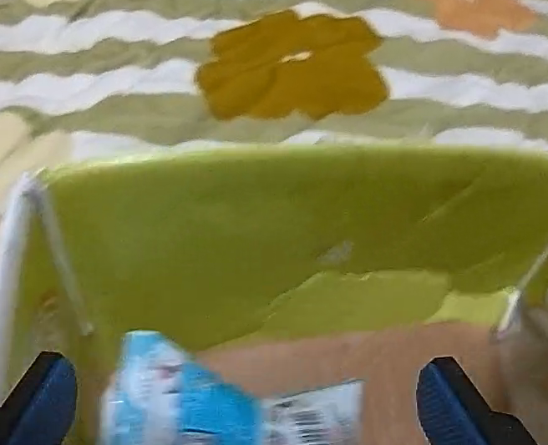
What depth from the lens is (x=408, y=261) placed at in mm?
253

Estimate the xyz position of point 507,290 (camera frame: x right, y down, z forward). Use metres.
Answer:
(0.139, 0.039, 0.282)

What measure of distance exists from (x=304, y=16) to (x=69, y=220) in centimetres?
67.9

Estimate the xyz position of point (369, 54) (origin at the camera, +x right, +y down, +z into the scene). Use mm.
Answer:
(144, -251, 735)

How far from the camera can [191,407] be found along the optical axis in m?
0.184

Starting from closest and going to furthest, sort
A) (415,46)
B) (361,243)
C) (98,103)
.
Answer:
(361,243) → (98,103) → (415,46)

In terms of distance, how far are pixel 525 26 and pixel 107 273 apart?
0.946m

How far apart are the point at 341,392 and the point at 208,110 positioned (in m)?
0.472

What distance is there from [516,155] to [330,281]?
0.355 feet

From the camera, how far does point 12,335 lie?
0.139m

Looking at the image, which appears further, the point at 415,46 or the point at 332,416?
the point at 415,46

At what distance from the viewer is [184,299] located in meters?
0.231

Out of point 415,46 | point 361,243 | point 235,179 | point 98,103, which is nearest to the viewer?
point 235,179

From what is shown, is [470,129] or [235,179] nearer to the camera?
[235,179]

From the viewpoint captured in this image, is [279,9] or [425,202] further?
[279,9]

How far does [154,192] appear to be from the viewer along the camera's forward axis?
0.181 m

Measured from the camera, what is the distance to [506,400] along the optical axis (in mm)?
265

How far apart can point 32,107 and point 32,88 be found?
0.037 meters

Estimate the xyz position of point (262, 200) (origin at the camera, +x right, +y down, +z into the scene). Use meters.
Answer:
(-0.004, -0.008, 0.199)

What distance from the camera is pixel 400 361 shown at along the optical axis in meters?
0.272

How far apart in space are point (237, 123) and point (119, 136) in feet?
0.476

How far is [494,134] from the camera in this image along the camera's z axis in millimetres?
691

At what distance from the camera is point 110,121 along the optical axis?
607mm
